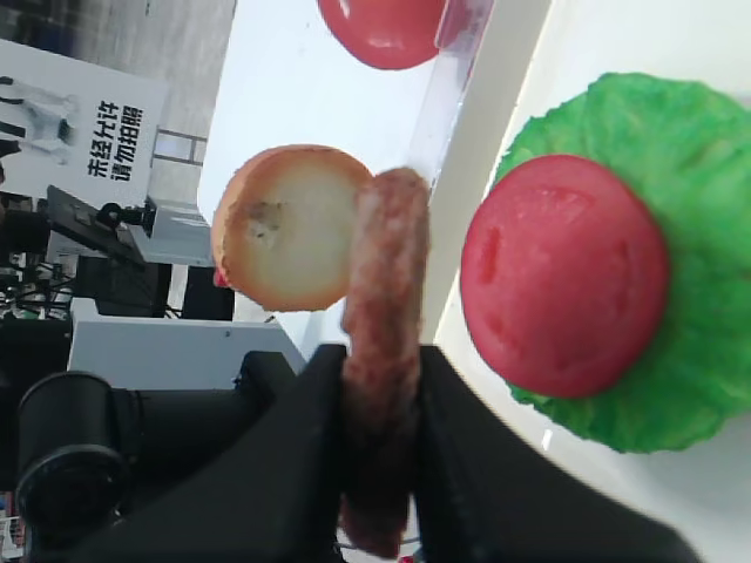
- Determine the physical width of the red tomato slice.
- Looks like 3.1 inches.
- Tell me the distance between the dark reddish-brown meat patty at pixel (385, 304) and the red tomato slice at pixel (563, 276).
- 4.3 inches or so.
